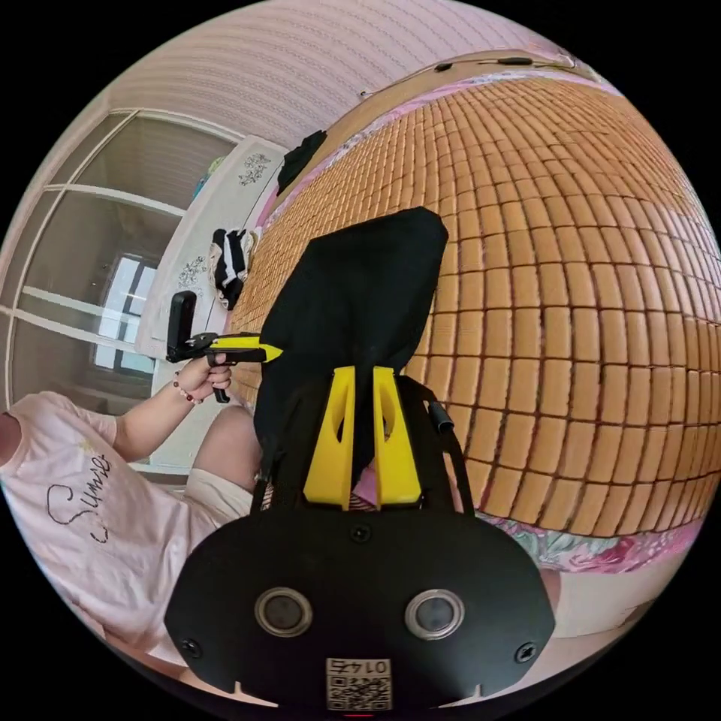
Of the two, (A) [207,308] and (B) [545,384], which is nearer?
(B) [545,384]

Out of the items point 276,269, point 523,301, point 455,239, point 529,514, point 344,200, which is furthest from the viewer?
point 276,269

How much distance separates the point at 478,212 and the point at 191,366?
439mm

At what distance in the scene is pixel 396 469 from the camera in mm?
66

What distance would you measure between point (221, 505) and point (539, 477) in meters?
0.561

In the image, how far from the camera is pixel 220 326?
1190 millimetres

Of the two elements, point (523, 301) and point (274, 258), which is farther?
point (274, 258)

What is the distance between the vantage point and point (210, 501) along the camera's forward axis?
352mm

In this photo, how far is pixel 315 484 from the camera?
0.061 m

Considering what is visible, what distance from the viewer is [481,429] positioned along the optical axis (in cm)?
15.7

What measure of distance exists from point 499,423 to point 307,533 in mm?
163

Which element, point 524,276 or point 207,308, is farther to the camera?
point 207,308

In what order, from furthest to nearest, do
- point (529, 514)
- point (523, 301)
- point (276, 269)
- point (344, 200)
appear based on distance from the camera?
point (276, 269) > point (344, 200) > point (523, 301) > point (529, 514)

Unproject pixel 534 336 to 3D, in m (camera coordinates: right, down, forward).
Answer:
(0.140, -0.026, 0.138)

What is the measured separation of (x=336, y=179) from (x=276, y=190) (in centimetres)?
122.6

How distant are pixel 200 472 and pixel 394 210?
709mm

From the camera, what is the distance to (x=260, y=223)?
1.173m

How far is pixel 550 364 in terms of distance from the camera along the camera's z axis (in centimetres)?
12.6

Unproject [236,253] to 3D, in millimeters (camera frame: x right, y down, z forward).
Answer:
(-662, -604, 902)

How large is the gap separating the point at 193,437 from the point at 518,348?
1907 mm

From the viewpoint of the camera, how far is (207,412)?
1.310 m

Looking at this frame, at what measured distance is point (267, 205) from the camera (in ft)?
3.930

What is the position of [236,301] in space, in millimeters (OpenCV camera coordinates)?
(-709, -374, 1028)
